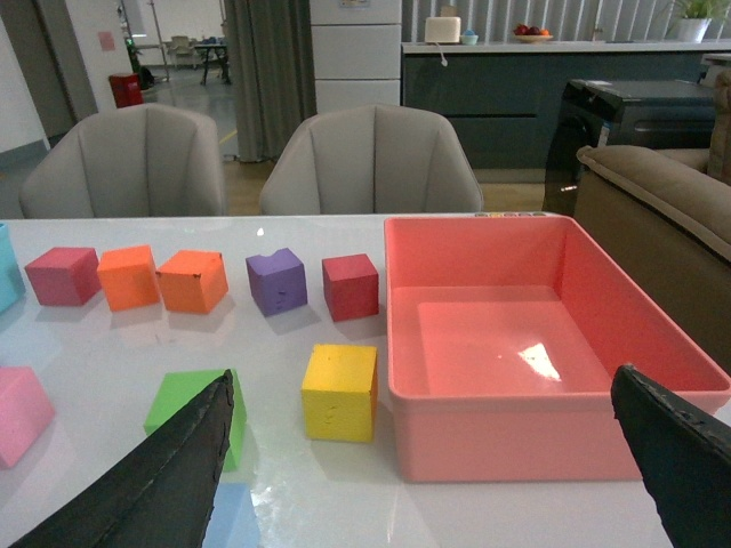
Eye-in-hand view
Prompt: In image coordinates, is the yellow foam cube at (340, 377) located right or left of the bright green foam cube at (181, 387)?
Response: Right.

Prompt: Versus the bright green foam cube at (181, 387), is the pink foam cube at (26, 410) further right or further left in the image?
Response: Left.

